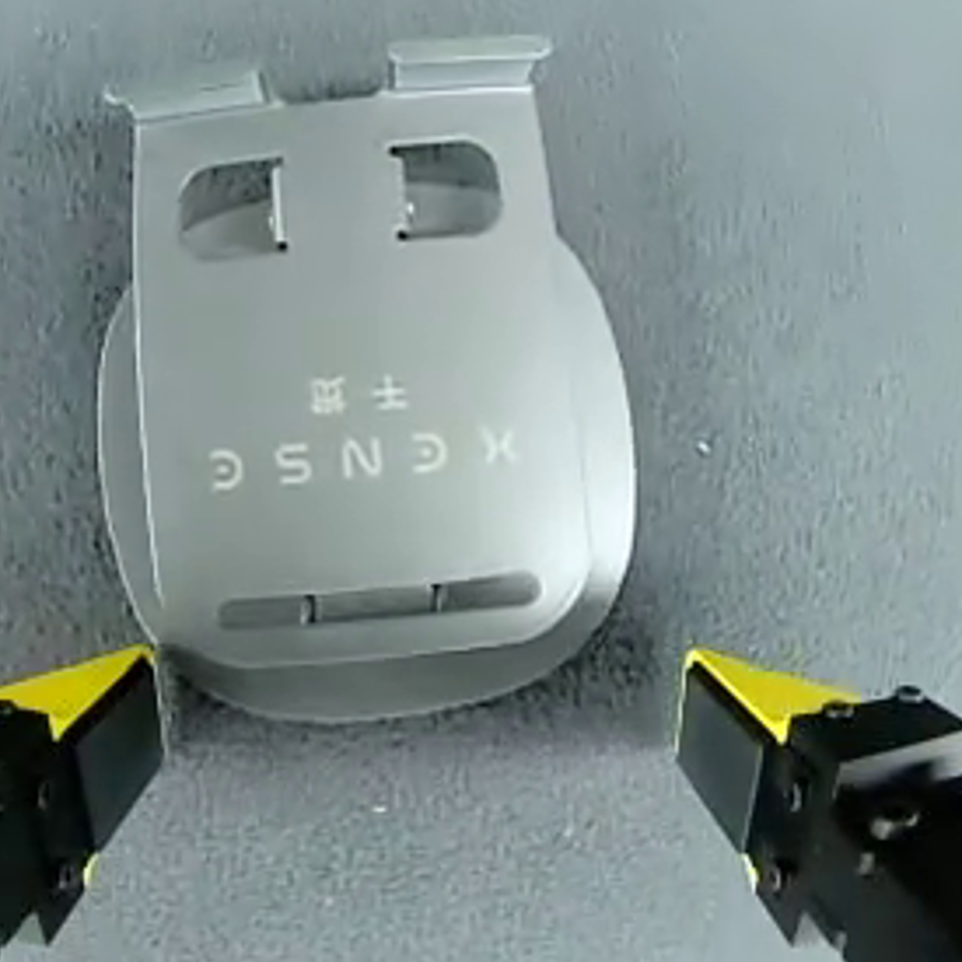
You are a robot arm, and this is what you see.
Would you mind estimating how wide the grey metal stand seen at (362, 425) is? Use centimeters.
8.3 cm wide.
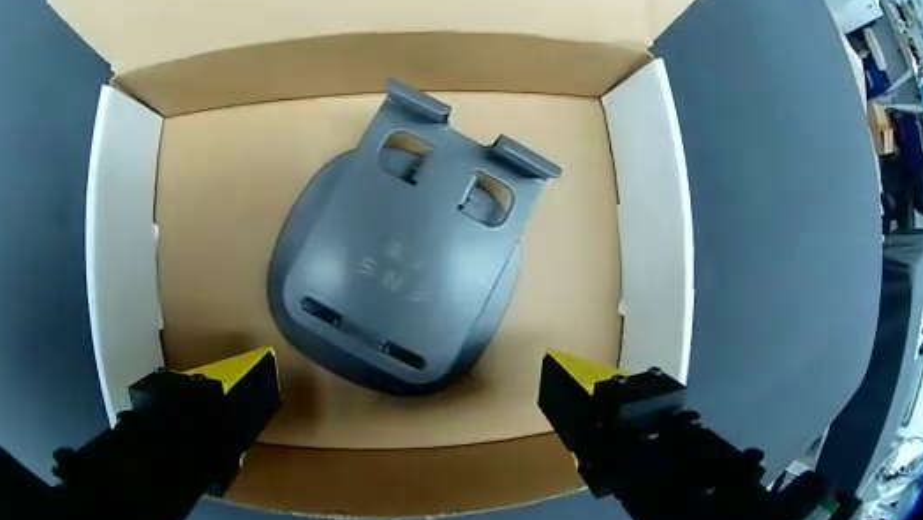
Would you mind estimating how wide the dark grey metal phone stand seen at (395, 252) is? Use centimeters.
7.9 cm wide.
